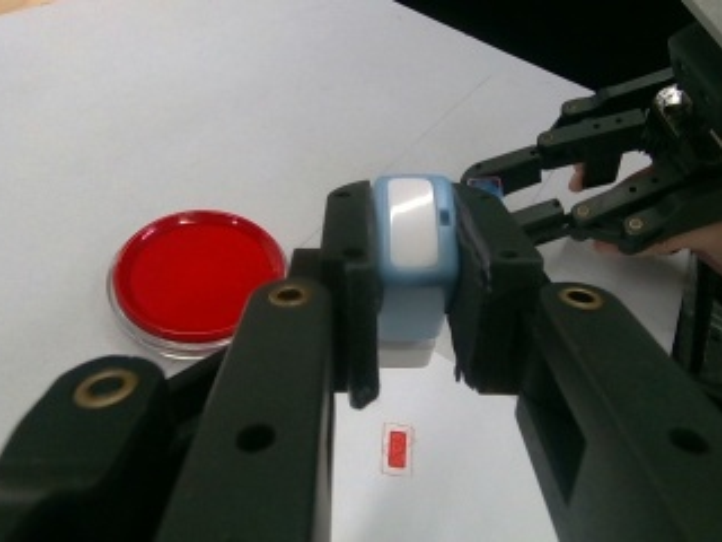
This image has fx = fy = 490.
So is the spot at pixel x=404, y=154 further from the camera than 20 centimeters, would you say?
yes

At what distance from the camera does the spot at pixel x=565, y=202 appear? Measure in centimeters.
33.5

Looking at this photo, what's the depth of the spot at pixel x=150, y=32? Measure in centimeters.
37.3

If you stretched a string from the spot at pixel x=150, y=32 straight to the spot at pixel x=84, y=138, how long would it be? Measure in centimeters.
13.5

